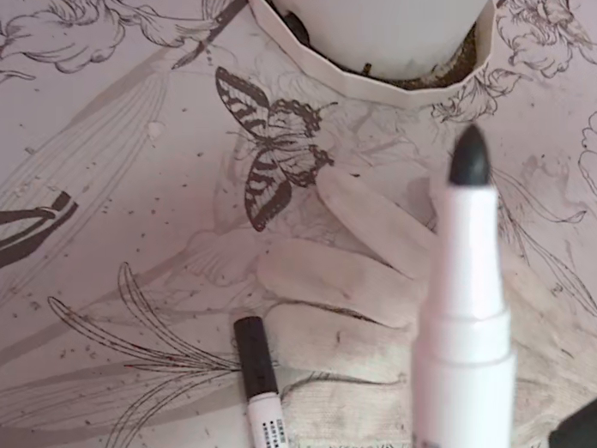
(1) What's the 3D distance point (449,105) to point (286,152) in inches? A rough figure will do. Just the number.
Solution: 4
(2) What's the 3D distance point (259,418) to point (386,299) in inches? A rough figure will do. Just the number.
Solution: 3
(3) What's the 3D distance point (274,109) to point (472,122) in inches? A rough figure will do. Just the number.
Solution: 5
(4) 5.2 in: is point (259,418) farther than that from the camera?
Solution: yes
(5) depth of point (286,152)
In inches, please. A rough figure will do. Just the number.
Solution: 13
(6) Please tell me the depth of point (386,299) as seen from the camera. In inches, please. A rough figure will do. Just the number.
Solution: 11
